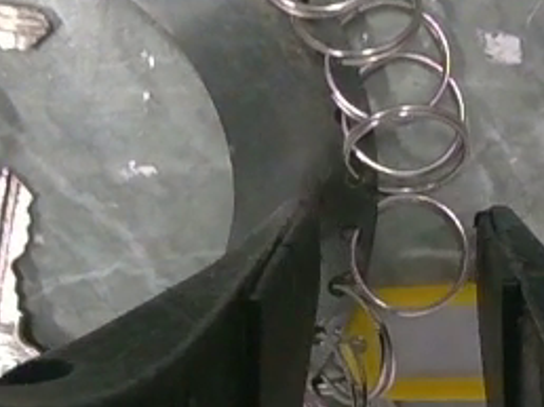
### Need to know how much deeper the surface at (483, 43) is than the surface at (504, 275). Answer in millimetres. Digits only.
36

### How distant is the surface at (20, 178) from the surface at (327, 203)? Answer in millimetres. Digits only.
61

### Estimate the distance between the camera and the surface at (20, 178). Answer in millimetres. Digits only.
175

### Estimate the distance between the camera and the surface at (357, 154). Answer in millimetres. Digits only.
159

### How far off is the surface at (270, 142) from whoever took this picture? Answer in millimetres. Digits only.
162

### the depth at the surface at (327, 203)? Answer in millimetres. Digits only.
164

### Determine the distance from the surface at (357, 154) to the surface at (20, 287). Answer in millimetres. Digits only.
75

